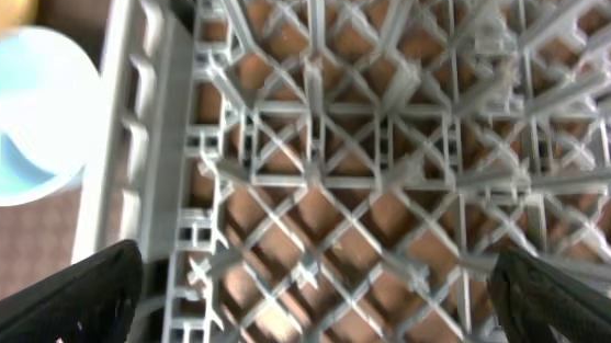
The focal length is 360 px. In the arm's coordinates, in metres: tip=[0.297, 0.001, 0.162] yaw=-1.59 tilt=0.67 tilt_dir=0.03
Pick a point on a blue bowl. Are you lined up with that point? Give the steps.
Blue bowl: pixel (15, 113)
Going straight down, the gripper lands at: (322, 247)
Gap right in the image ~ -0.239 m
Gap up in the image ~ 0.096 m
Image right, in the arm's axes = (cos(yaw), sin(yaw)) = (cos(-1.59), sin(-1.59)) = (-0.019, -1.000)
Image up, in the arm's axes = (-sin(yaw), cos(yaw)) = (1.000, -0.019)
Move = gap right * image right + gap up * image up = -0.239 * (-0.019, -1.000) + 0.096 * (1.000, -0.019) = (0.101, 0.237) m
New position = tip + move = (0.297, 0.001) + (0.101, 0.237) = (0.398, 0.238) m
Distance to move = sqrt(0.101**2 + 0.237**2) = 0.258 m
Lined up (within 0.02 m)? 0.258 >= 0.02, so no
